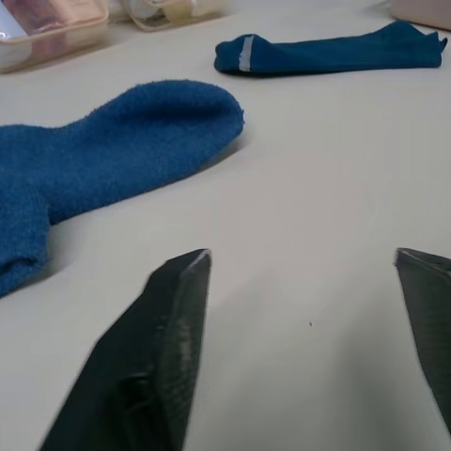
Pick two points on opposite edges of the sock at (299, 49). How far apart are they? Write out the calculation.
Real size: about 20.9 cm
Opposite edges: (216, 54), (446, 42)
Apparent size = sqrt((446 - 216)^2 + (54 - 42)^2) = 230 px
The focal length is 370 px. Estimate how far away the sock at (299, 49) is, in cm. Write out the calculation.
Distance = focal length * real size / apparent size = 370 * 20.9 / 230 = 33.6 cm
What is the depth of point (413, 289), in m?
0.087
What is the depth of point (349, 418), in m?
0.099
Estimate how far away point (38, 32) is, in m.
0.333
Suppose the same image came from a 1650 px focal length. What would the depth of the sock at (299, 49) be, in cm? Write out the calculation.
Distance = focal length * real size / apparent size = 1650 * 20.9 / 230 = 149.9 cm
